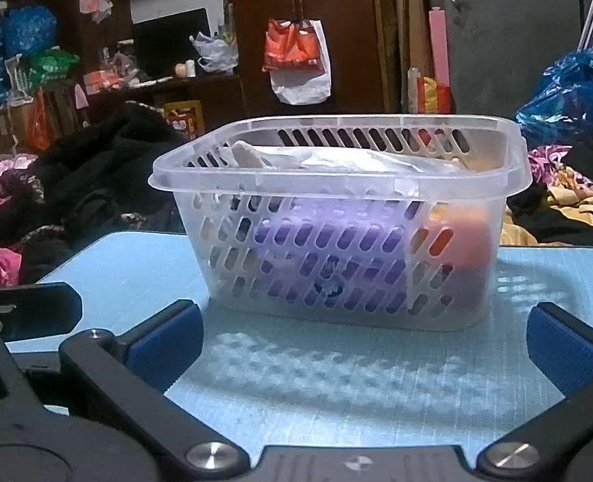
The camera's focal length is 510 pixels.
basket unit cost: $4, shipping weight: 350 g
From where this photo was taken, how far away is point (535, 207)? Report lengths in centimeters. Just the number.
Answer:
111
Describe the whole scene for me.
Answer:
A translucent plastic basket with slotted sides sits on a light blue tabletop, holding purple and orange items with something white on top. Black gripper fingers with blue pads reach in from the bottom of the view. The room behind is cluttered with piles of clothes, plastic bags and a dark cabinet.
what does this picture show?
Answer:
It shows a gripper's view of a clear slotted plastic basket with colorful items inside, on a light blue table in a cluttered room.
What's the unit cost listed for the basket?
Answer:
$4
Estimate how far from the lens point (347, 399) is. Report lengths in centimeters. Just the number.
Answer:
31
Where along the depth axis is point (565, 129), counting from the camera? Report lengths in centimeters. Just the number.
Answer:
139
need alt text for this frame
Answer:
Clear plastic basket on a light blue table in front of a gripper.
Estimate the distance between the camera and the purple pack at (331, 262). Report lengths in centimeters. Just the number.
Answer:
37
